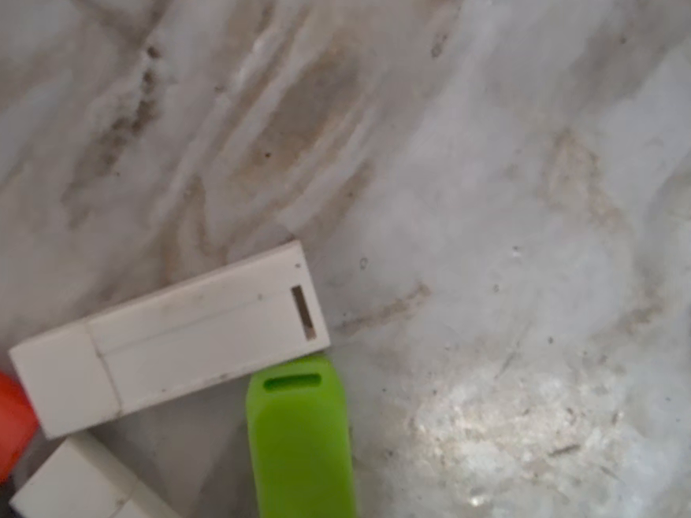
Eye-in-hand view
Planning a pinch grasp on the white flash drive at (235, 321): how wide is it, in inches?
0.7 in or so.
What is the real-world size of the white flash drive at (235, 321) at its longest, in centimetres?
My estimate is 5.5 cm.
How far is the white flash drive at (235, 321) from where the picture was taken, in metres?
0.094 m or so.
